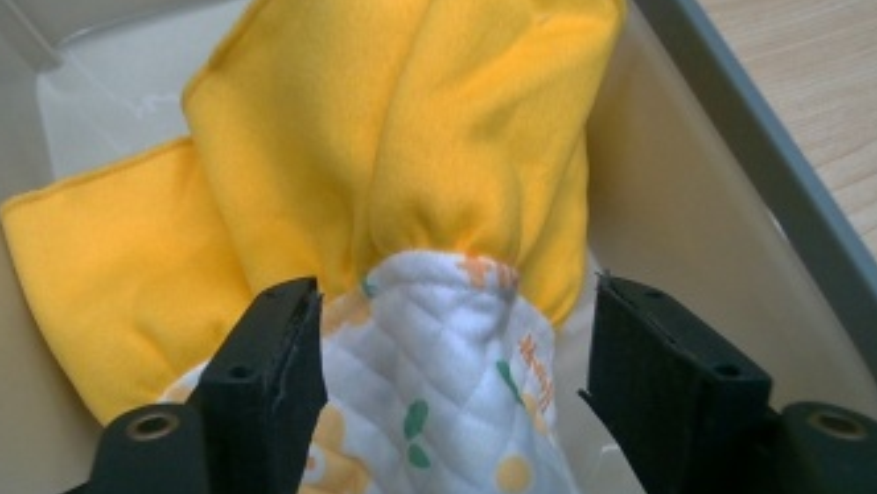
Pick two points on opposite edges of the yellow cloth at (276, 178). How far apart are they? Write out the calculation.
True size ≈ 15.4 cm
Endpoints: (8, 236), (587, 111)
Size in pixels = √((587 − 8)² + (236 − 111)²) = 592 px
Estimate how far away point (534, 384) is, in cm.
14.5
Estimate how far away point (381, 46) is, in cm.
11.6
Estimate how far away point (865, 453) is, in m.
0.061
